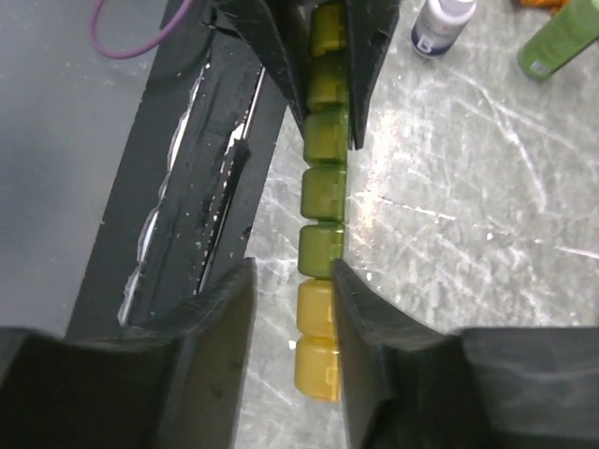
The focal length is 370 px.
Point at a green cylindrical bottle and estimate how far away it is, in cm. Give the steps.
Pixel: (573, 28)
Endpoints: (549, 21), (576, 54)
Size in pixels = sqrt((576 - 549)^2 + (54 - 21)^2) = 43 px
Actual size ≈ 4.4 cm
Distance = focal length * actual size / size in pixels = 370 * 4.4 / 43 = 37.9 cm
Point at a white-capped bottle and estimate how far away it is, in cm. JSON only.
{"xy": [442, 21], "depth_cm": 37.5}
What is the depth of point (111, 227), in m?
0.382
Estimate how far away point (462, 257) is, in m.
0.400
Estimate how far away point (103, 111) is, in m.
0.401
